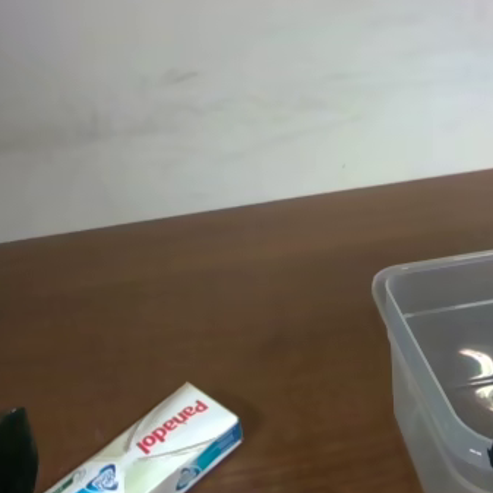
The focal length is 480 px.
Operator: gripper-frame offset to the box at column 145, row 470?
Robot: 6.7 cm left, 14.1 cm down, 10.9 cm forward
